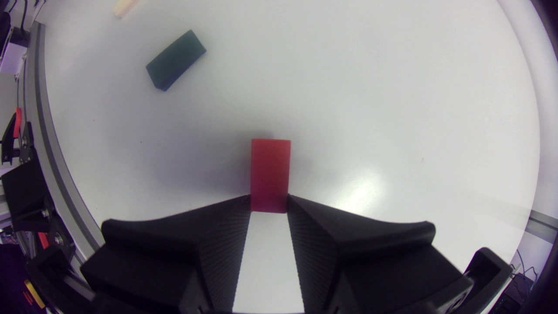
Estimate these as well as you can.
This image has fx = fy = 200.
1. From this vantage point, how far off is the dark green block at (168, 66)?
It's 11.3 centimeters away.
